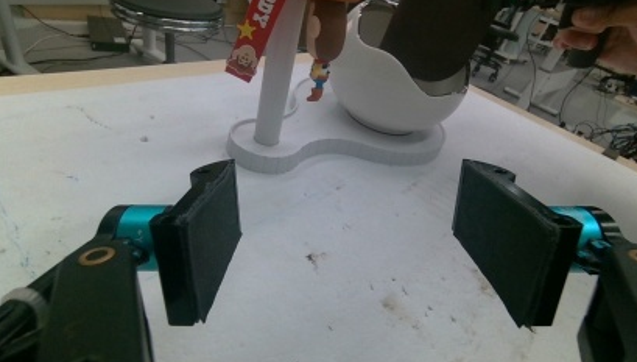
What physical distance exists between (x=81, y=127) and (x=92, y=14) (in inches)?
89.00

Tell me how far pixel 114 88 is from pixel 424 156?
0.951 feet

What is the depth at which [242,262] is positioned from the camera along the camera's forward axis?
18.8 centimetres

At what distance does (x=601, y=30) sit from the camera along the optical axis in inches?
11.09

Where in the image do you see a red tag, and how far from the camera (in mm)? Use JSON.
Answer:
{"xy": [256, 31], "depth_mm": 203}

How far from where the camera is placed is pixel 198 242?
76 mm

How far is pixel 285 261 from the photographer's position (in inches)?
7.71

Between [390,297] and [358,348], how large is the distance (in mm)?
39

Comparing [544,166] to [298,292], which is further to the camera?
[544,166]

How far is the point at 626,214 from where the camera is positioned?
35.2 centimetres

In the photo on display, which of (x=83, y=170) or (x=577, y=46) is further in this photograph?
(x=577, y=46)

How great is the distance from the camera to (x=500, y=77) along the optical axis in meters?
3.26

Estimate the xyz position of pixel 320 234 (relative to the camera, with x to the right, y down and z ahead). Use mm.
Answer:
(1, 35, 219)

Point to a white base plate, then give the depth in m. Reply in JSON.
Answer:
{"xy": [330, 152], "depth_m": 0.299}

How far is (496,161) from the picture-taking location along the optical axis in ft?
1.23

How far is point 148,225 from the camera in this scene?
7.7 cm

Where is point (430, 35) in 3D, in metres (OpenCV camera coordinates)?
(0.095, -0.123, 0.283)

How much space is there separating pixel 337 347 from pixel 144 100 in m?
0.26
